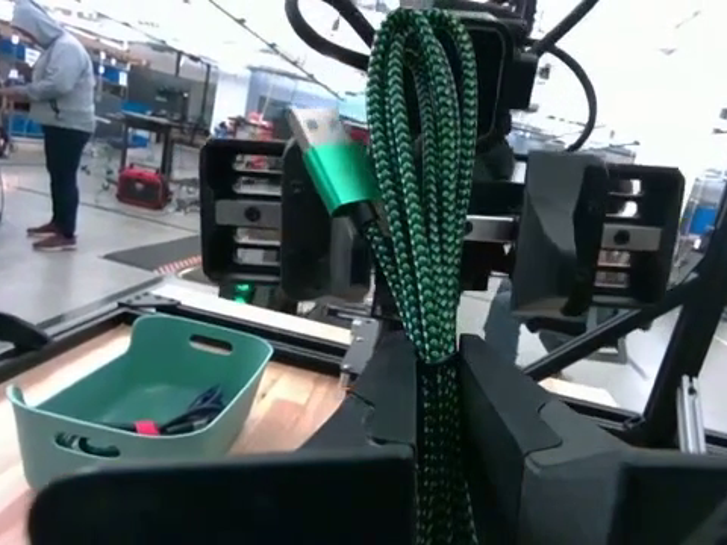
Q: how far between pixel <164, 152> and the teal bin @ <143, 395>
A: Roughly 4.89 m.
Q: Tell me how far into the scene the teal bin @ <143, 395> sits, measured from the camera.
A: 0.51 m from the camera.
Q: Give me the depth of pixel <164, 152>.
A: About 4.91 m from the camera.
